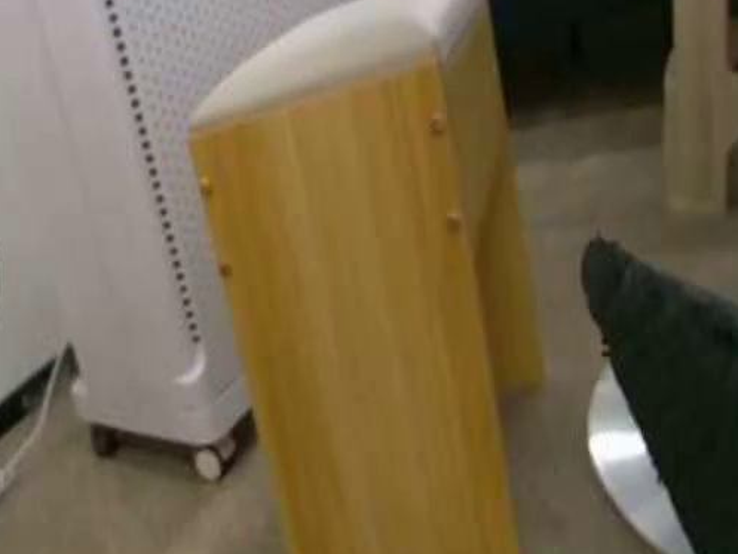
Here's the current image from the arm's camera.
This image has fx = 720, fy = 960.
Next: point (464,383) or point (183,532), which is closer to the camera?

point (464,383)

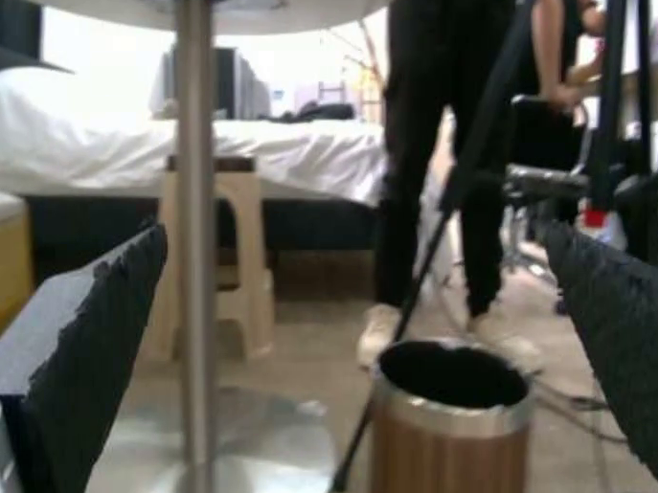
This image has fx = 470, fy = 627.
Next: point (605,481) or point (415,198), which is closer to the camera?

point (605,481)

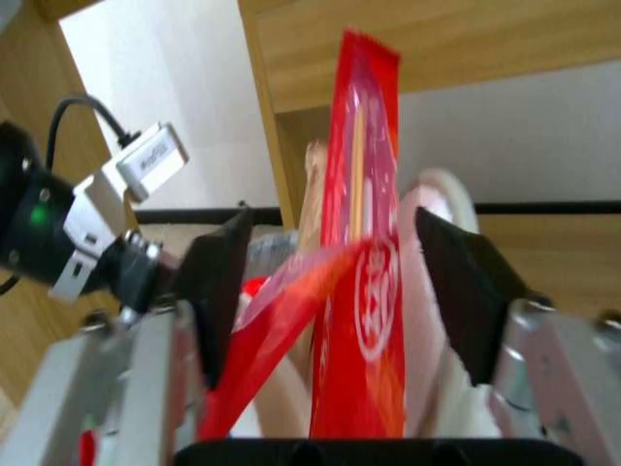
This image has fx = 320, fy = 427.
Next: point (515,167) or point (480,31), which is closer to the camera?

point (480,31)

